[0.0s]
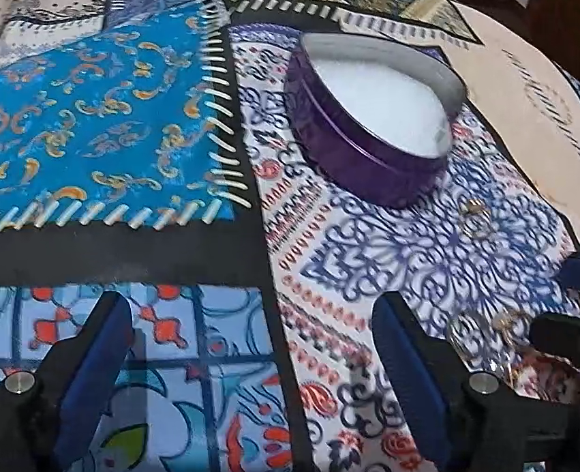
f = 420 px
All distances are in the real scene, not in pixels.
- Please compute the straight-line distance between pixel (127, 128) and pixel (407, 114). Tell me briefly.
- Just about 14.5 centimetres.
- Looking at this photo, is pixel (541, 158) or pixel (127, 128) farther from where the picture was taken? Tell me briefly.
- Looks like pixel (541, 158).
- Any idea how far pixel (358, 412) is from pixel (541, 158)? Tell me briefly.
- Somewhere around 21.5 centimetres.
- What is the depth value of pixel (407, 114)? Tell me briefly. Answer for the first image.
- It's 20.0 centimetres away.
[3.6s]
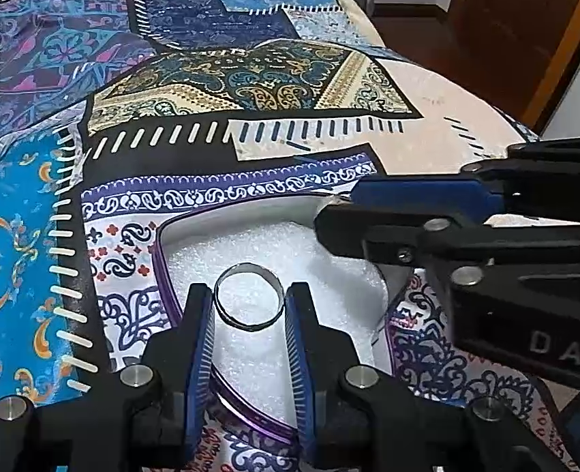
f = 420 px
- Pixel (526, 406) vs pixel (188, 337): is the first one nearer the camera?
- No.
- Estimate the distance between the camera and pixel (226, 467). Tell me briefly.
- Its depth is about 13.5 centimetres.
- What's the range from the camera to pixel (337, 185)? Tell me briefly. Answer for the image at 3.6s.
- I'd estimate 23.1 centimetres.
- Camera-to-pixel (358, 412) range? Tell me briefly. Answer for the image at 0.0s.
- I'd estimate 14.7 centimetres.
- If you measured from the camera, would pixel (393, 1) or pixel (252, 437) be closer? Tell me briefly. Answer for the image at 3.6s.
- It's pixel (252, 437).
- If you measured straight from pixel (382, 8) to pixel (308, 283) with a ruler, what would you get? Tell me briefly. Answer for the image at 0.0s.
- Roughly 24.6 centimetres.
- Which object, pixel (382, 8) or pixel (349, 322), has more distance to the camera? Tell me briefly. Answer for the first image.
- Pixel (382, 8) is the farther one.
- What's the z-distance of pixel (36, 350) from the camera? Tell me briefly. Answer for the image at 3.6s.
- Estimated at 14.0 centimetres.
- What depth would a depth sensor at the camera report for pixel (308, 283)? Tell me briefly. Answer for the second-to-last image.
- That's 17.3 centimetres.
